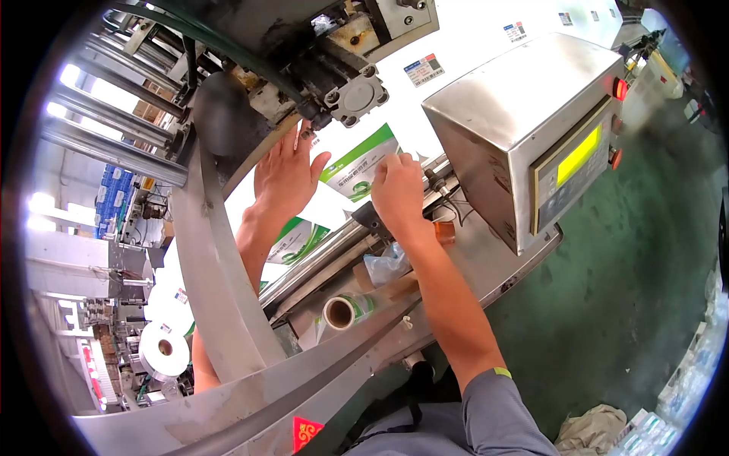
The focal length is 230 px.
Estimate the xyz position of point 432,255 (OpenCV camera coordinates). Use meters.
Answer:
(0.073, 0.023, 0.337)

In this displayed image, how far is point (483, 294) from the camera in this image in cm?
71.9

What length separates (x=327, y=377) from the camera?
0.380ft

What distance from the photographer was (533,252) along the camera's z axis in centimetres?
63.3

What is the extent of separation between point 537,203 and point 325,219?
45.5 centimetres

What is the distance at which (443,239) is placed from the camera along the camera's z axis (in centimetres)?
67.1

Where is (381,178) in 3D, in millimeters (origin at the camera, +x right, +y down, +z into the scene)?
(-3, -101, 372)

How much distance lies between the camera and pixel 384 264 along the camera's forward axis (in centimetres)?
66.3

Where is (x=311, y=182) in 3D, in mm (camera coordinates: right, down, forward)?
(-108, -86, 336)

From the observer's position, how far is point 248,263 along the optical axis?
10.74 inches

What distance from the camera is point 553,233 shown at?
62.1cm

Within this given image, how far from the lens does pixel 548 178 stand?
167mm

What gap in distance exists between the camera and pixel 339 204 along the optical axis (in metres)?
0.64

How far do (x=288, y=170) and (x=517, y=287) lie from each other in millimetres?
1270
